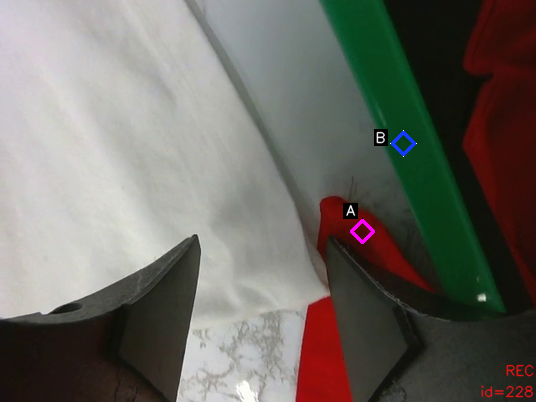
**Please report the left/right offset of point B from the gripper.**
3.6 cm right

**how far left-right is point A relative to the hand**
4.3 cm right

